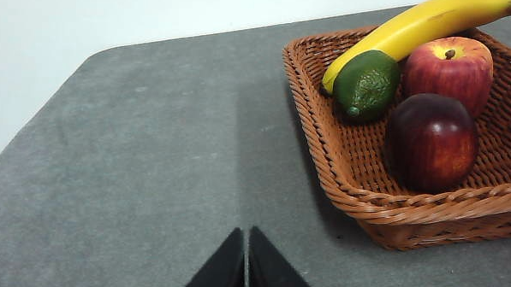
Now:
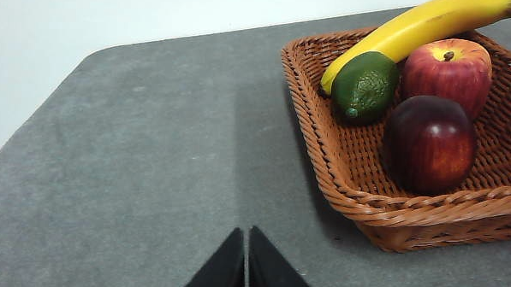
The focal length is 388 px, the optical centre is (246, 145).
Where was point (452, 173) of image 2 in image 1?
[454, 171]
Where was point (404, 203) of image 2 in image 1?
[406, 201]
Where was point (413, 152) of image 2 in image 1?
[415, 150]
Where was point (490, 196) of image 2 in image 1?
[491, 193]
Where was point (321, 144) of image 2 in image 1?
[323, 143]
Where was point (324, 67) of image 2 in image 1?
[326, 66]
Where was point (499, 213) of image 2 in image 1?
[501, 211]
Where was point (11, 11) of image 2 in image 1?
[13, 12]
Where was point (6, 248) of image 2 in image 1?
[9, 248]
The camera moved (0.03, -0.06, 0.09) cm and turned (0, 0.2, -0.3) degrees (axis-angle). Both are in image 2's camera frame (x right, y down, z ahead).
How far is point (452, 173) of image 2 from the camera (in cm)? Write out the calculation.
Same point in image 1: (454, 171)
Lens distortion: small
Corrected for the turn = (454, 171) rotated by (0, -0.2, 0.3) degrees = (452, 172)
Shift in y = 172 − 173 = -1 px, too small to triangulate
Depth by eye ≈ 25.6 cm
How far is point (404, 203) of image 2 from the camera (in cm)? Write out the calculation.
Same point in image 1: (406, 201)
Lens distortion: small
Corrected for the turn = (406, 201) rotated by (0, -0.2, 0.3) degrees = (404, 202)
Shift in y = 202 − 203 = -1 px, too small to triangulate
Depth by eye ≈ 20.3 cm
